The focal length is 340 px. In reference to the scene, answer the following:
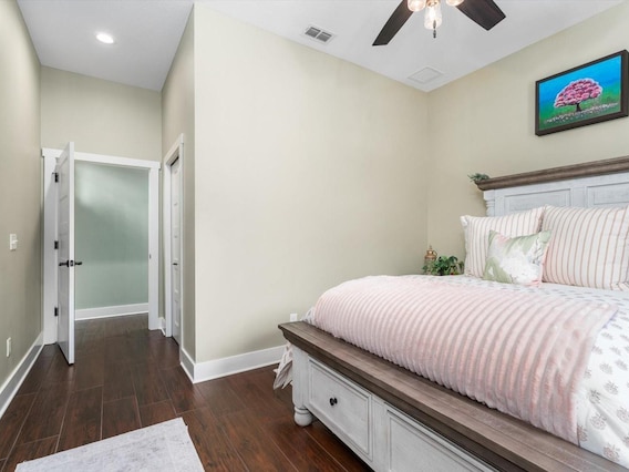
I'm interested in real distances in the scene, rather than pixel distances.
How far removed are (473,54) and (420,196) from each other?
62.6 inches

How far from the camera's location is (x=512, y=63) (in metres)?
3.40

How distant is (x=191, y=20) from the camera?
289cm

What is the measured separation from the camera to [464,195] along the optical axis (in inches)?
153

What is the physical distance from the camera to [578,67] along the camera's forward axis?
2885 mm

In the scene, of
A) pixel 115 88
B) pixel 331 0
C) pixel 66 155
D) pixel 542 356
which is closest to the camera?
pixel 542 356

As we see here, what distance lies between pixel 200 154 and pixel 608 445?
2814 mm

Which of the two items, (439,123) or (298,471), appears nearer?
(298,471)

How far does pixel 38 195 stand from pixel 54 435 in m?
2.64

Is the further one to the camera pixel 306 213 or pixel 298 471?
pixel 306 213

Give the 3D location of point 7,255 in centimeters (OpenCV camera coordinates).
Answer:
(-221, 14, 255)

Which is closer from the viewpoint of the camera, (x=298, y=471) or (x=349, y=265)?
(x=298, y=471)

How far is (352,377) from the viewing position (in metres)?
1.55

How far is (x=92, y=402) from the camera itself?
242cm

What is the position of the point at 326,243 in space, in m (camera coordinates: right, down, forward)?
(0.12, 0.07, 3.44)

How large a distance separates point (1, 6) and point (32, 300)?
2474 mm

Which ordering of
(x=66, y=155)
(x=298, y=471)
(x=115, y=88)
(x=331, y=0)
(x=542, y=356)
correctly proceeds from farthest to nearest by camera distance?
(x=115, y=88) > (x=66, y=155) > (x=331, y=0) > (x=298, y=471) > (x=542, y=356)

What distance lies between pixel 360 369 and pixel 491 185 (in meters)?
2.74

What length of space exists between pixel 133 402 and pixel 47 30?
3.30 metres

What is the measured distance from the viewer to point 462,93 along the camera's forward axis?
3.90 metres

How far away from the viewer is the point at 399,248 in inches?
157

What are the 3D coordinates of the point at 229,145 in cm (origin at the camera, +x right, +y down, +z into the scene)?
(-71, -76, 292)

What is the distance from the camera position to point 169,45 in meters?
3.38
